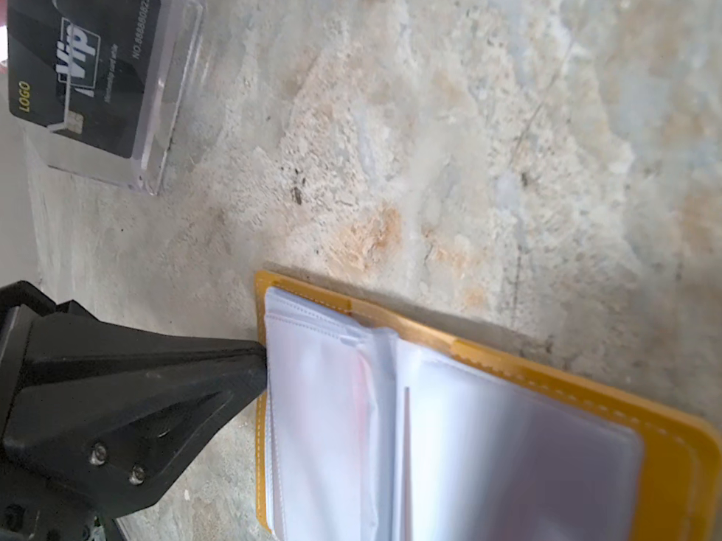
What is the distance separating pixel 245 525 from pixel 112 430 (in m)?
0.090

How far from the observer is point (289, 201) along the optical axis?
0.179 metres

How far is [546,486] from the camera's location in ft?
0.334

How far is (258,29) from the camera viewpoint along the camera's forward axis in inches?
7.22

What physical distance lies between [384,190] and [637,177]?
6.8 centimetres

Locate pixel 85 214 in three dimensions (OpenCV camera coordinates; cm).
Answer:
(-21.0, -3.8, 40.3)

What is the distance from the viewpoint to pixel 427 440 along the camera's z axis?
128mm

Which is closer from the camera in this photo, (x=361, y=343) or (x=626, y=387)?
(x=626, y=387)

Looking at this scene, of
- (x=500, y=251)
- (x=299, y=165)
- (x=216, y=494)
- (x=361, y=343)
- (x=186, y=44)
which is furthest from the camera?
(x=216, y=494)

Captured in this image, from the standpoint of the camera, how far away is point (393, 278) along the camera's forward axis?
5.57 inches

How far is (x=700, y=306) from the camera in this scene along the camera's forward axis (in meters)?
0.082

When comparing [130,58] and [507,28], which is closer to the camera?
[507,28]

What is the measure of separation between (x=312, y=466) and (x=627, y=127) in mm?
134

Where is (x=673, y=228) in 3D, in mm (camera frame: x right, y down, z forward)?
(55, -7, 84)

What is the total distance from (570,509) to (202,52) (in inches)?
8.16

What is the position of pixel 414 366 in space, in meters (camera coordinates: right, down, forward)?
(0.015, 0.025, 0.132)

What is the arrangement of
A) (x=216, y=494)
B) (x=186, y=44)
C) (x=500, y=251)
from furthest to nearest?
1. (x=216, y=494)
2. (x=186, y=44)
3. (x=500, y=251)

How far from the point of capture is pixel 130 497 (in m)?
0.191

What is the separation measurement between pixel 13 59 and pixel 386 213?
0.201m

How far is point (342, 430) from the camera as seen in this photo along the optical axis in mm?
155

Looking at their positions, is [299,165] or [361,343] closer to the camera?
[361,343]

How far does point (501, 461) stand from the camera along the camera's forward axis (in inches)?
4.35

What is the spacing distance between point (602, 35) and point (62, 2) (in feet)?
0.719
